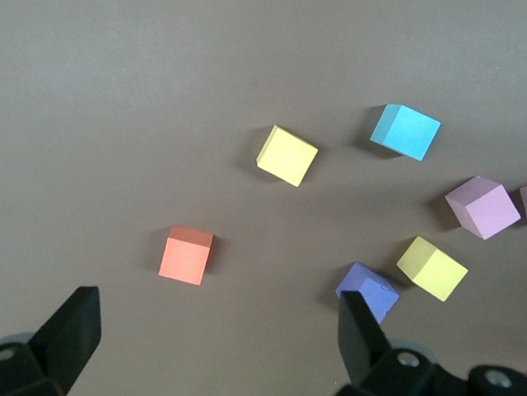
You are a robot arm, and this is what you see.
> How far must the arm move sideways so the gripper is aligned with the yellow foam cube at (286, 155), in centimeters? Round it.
It comes to 6 cm to the right.
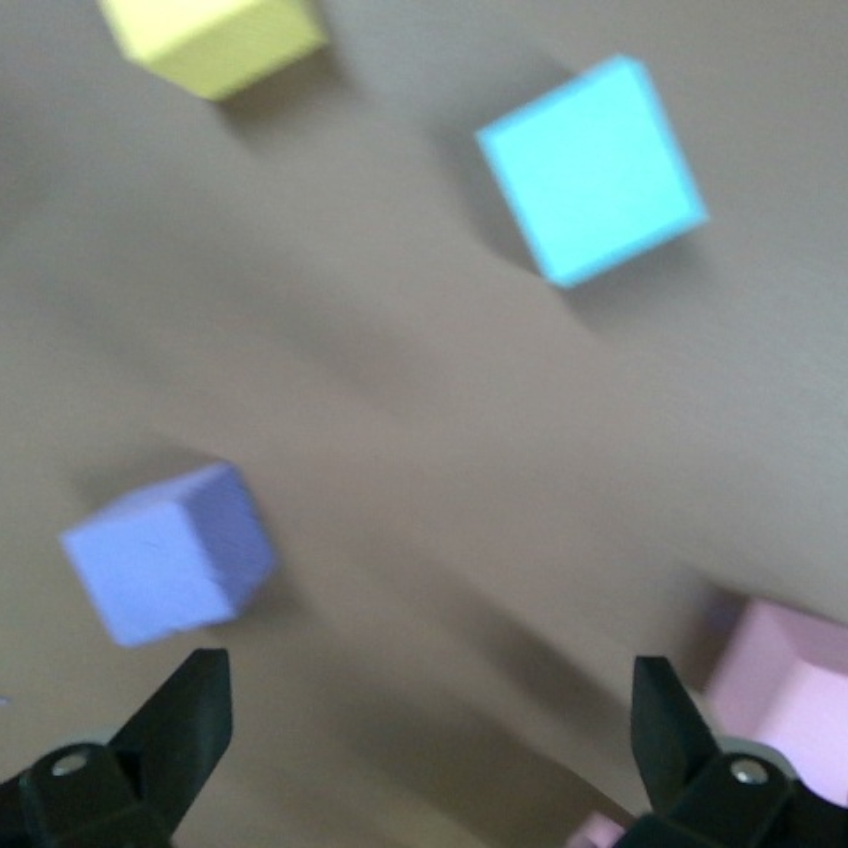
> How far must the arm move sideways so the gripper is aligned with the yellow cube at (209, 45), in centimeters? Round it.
It comes to 9 cm to the left.
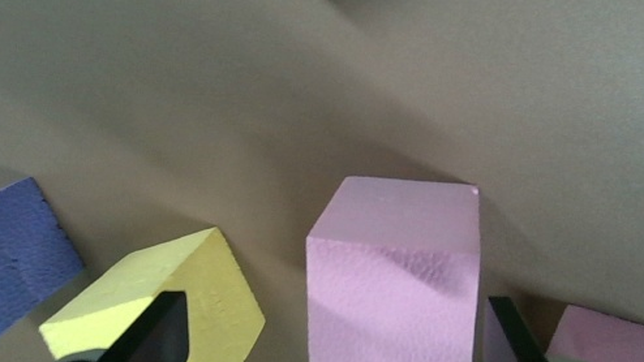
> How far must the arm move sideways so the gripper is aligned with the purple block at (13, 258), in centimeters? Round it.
It comes to 16 cm to the left.
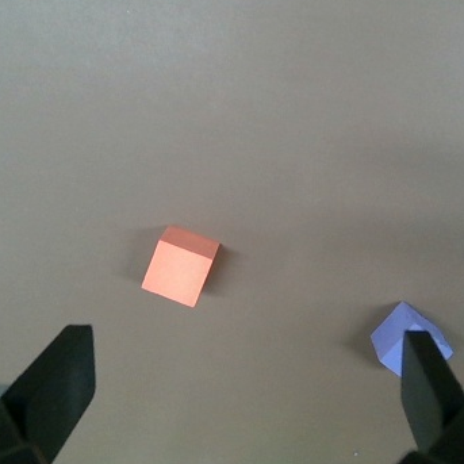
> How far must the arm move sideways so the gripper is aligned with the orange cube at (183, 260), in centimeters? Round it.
It comes to 10 cm to the left.
